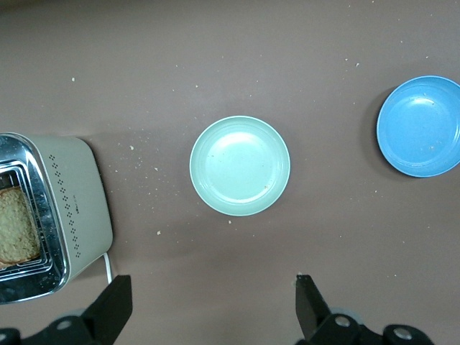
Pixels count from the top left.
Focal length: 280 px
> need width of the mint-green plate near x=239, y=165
It's about 201 mm across.
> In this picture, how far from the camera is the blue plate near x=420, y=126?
It's roughly 559 mm from the lens.
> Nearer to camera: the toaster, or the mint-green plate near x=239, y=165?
The toaster sits closer.
